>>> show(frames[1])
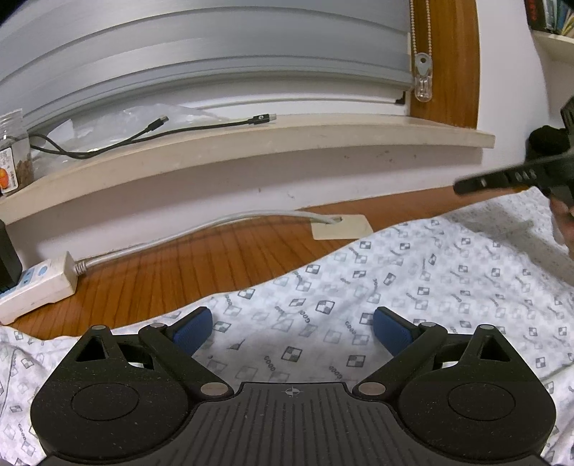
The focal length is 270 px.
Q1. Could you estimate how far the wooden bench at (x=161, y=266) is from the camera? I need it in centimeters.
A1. 23.6 centimeters.

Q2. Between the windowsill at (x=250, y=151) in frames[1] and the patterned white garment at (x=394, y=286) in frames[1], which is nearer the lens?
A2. The patterned white garment.

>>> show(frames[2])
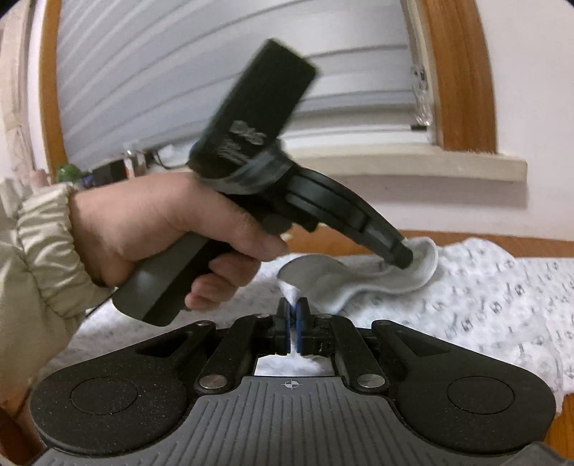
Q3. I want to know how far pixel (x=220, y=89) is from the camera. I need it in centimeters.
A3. 49.9 centimeters.

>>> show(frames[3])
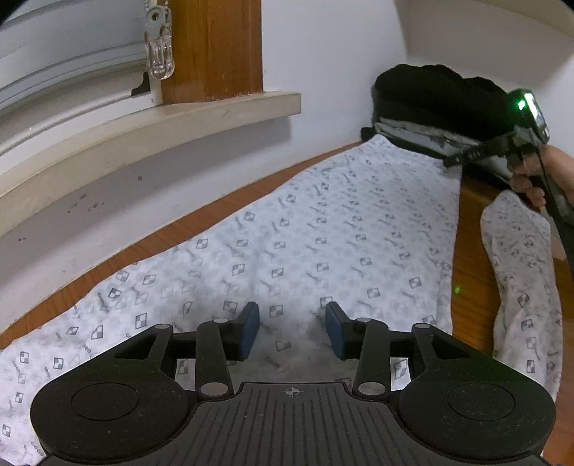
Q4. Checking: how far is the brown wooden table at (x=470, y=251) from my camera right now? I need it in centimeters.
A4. 22.0 centimeters.

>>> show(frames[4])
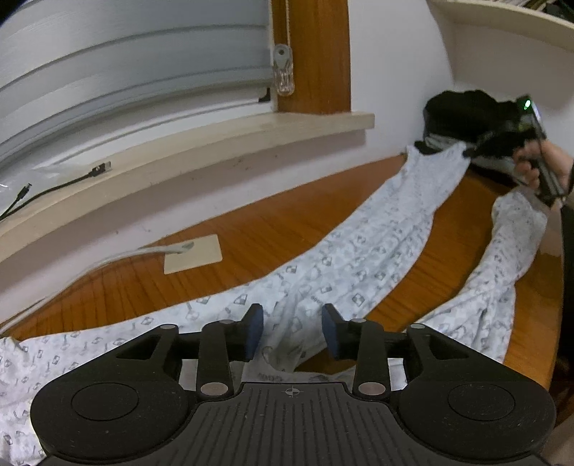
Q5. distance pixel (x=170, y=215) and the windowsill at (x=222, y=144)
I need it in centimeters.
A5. 11.3 centimeters.

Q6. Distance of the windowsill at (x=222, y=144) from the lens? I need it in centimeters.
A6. 28.1 centimeters.

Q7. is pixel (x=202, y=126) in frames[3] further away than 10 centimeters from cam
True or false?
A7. True.

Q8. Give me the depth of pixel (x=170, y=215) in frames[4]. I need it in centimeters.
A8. 31.6 centimeters.

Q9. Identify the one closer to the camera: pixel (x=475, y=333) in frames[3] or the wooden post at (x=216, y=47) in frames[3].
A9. Pixel (x=475, y=333) in frames[3].

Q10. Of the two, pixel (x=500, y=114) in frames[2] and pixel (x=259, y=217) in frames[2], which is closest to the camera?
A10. Pixel (x=259, y=217) in frames[2].

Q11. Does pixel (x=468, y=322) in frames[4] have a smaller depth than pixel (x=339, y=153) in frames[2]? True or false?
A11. True.

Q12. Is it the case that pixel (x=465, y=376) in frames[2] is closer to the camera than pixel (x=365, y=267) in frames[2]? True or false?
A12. True.

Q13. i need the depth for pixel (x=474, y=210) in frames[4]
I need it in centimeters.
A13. 35.9 centimeters.

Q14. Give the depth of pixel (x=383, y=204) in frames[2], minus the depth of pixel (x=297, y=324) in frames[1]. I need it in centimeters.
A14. 22.5 centimeters.

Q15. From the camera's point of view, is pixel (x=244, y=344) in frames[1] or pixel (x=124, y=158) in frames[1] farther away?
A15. Pixel (x=124, y=158) in frames[1].

